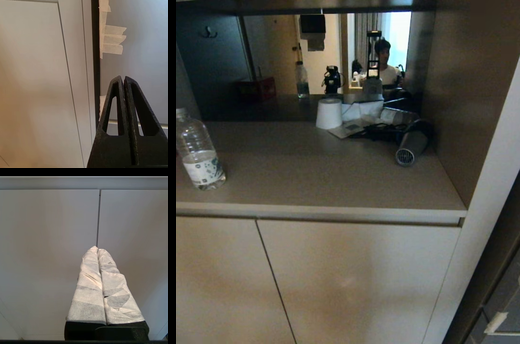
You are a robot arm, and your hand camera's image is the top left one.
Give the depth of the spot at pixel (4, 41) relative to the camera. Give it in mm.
453 mm

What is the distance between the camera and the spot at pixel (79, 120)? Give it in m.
0.621 m

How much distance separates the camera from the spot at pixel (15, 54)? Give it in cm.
48.2 cm

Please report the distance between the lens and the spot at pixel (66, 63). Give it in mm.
473 mm

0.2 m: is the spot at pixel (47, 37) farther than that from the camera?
yes

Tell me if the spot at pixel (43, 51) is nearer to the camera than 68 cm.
yes

